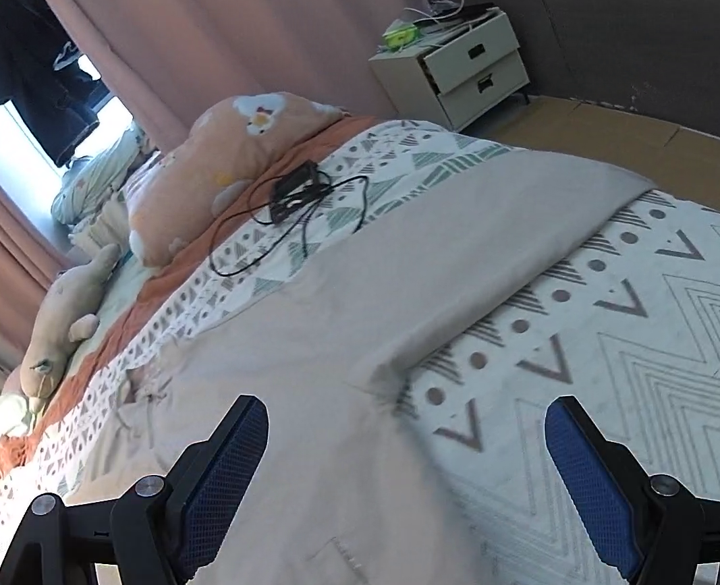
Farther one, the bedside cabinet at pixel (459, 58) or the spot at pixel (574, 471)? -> the bedside cabinet at pixel (459, 58)
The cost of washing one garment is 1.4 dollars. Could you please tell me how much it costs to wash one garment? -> Washing one garment costs 1.4 dollars.
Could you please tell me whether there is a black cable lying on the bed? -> Yes, a black cable is lying on the bed.
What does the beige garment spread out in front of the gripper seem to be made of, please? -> It seems to be made of soft woven or knitted fabric.
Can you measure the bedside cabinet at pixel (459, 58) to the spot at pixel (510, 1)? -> 1.0 ft
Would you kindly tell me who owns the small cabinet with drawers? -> I'm afraid the photo can't tell me who owns the cabinet.
